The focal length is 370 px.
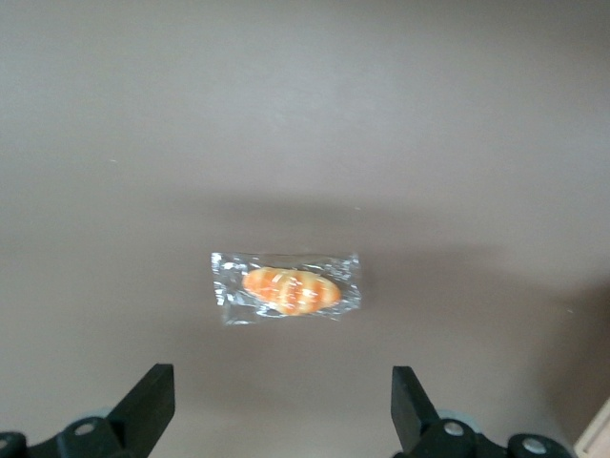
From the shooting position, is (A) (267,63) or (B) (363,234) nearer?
(A) (267,63)

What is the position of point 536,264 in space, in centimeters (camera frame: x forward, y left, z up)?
(52.8, -32.8, -4.4)

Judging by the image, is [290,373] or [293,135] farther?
[290,373]

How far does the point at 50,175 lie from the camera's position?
1.620 feet

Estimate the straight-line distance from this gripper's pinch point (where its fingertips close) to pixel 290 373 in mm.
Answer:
430

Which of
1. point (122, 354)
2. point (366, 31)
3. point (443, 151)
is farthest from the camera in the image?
point (122, 354)

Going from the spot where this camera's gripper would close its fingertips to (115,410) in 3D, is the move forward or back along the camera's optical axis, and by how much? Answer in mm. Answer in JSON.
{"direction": "back", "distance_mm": 51}

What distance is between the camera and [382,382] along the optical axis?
56.8 cm

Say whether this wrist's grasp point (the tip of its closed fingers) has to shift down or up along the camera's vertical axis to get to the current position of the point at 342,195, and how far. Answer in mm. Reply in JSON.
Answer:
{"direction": "up", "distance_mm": 106}

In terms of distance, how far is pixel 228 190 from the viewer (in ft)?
1.642

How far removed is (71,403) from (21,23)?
0.535 meters

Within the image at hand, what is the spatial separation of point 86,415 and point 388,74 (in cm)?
67.3

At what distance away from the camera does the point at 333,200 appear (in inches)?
19.88

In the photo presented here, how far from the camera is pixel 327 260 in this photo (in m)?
0.516

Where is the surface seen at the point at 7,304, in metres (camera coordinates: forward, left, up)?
(0.535, 0.437, -0.102)

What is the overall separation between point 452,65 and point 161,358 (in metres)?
0.576

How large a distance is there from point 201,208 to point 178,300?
0.140 m

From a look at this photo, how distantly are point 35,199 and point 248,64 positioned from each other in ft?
1.122

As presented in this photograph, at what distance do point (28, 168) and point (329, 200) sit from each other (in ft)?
1.332

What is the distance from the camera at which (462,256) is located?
0.524m

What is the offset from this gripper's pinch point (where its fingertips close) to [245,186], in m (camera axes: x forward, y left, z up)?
(0.336, 0.072, 0.117)

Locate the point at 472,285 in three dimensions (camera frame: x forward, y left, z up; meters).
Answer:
(0.535, -0.239, -0.075)

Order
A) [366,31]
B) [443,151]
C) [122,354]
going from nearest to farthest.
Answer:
1. [366,31]
2. [443,151]
3. [122,354]

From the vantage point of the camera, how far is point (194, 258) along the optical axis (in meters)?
0.521

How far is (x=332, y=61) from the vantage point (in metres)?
0.465

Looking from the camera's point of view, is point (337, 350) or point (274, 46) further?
point (337, 350)

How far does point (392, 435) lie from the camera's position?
59.0 centimetres
